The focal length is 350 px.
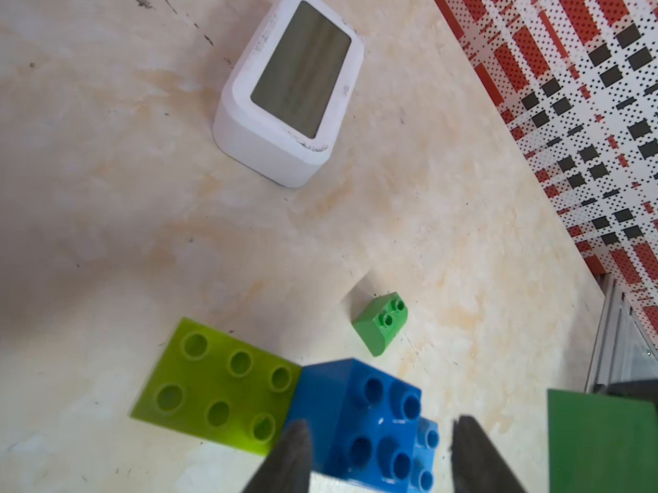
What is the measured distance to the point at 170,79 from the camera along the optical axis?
25.5 centimetres

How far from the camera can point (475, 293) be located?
1.153 feet

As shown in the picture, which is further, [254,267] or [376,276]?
[376,276]

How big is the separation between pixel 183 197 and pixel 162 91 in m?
0.07

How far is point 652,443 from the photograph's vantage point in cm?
8.6

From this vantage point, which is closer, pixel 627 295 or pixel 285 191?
pixel 285 191

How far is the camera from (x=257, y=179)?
0.871 feet

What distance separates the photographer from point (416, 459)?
124mm

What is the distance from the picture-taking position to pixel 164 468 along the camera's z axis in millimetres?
198

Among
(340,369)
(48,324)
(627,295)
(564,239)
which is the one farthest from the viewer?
(627,295)

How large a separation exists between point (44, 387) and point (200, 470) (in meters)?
0.08

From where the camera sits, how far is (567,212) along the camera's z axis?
53.0 cm

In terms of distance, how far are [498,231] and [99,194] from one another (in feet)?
1.25

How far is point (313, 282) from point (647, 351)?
0.62 m

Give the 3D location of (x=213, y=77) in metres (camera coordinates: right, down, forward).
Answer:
(-0.083, -0.117, 0.271)

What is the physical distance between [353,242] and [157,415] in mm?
196

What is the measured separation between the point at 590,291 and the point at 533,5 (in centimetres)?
39.0

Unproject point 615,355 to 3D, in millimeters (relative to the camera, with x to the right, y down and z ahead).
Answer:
(420, 150, 461)

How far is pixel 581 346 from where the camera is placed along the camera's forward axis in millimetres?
431

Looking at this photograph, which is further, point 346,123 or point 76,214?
point 346,123

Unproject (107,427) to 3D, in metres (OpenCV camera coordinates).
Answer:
(-0.106, 0.083, 0.192)

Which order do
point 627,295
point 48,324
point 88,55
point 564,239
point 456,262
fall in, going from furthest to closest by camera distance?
point 627,295 > point 564,239 > point 456,262 > point 88,55 > point 48,324

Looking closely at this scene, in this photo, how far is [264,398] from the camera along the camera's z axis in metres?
0.13
